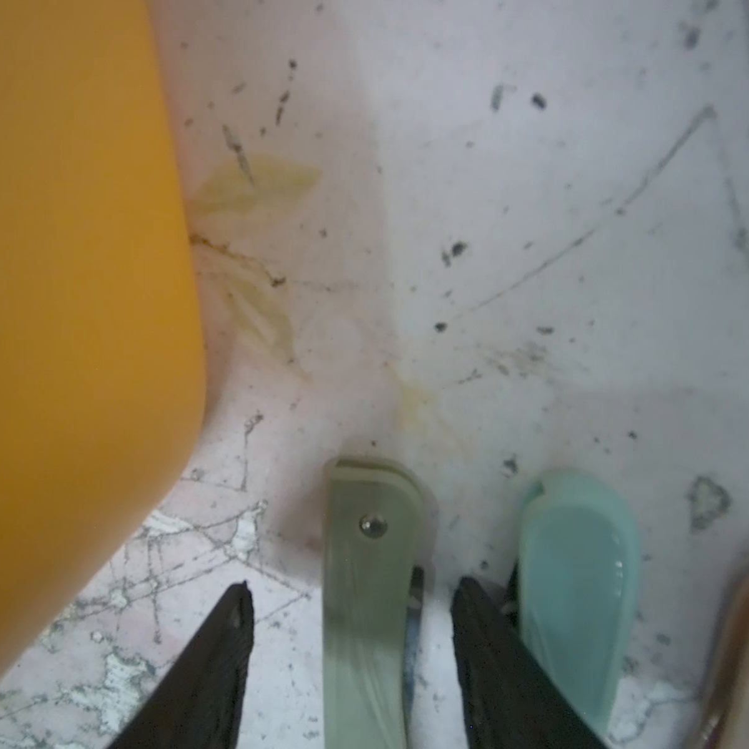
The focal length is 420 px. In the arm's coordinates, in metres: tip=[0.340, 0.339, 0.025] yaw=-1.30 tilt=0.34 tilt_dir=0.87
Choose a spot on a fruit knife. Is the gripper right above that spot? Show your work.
Fruit knife: at (366, 616)
Where the gripper would land: (349, 607)
Offset right in the image ≈ 0.004 m
Offset up in the image ≈ 0.000 m
Image right, in the arm's axes = (cos(yaw), sin(yaw)) = (cos(-1.30), sin(-1.30)) = (0.267, -0.964)
Image up, in the arm's axes = (-sin(yaw), cos(yaw)) = (0.964, 0.267)
Move = offset right × image right + offset up × image up = 0.004 × (0.267, -0.964) + 0.000 × (0.964, 0.267) = (0.001, -0.004) m
New position = tip + move = (0.340, 0.339) + (0.001, -0.004) = (0.341, 0.335) m
Distance to move = √(0.001² + (-0.004)²) = 0.004 m
Lined up (within 0.02 m)? 0.004 < 0.02, so yes
